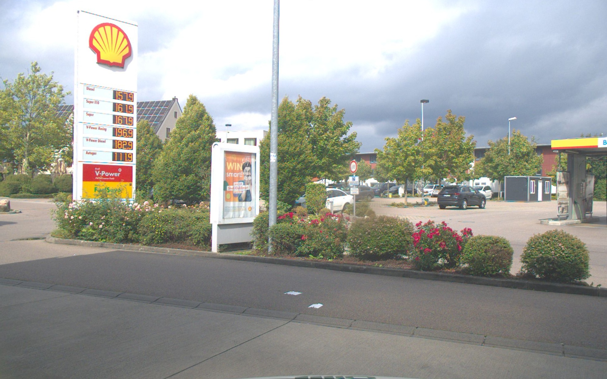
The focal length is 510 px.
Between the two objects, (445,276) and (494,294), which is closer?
(494,294)

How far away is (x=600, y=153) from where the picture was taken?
80.6ft

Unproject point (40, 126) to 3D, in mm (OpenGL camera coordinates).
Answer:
(-30624, 6571, -58391)

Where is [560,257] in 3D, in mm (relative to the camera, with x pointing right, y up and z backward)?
(4041, -1092, -8183)

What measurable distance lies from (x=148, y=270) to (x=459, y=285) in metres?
5.75

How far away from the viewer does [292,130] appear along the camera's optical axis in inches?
1060

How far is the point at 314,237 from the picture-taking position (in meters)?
11.7

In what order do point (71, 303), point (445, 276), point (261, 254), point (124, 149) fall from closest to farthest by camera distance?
point (71, 303) → point (445, 276) → point (261, 254) → point (124, 149)

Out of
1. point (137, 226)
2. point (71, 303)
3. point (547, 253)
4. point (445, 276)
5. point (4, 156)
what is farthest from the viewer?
point (4, 156)

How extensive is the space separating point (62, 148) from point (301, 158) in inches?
2091

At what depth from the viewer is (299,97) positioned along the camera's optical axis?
32019 mm

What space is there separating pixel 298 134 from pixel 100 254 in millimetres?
15966

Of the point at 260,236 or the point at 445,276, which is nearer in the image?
the point at 445,276

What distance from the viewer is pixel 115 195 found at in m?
14.3

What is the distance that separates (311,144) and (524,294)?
22364 mm

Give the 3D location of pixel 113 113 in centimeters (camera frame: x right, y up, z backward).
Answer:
(-666, 238, -1740)

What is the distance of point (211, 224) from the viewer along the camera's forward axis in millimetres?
13821

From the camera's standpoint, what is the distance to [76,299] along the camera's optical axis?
24.5 ft

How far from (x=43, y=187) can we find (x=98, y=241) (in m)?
43.7

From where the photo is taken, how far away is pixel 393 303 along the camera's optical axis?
23.2 feet

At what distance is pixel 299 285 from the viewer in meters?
8.37

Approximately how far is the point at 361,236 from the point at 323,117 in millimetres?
21405

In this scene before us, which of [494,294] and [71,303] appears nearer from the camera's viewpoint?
[71,303]
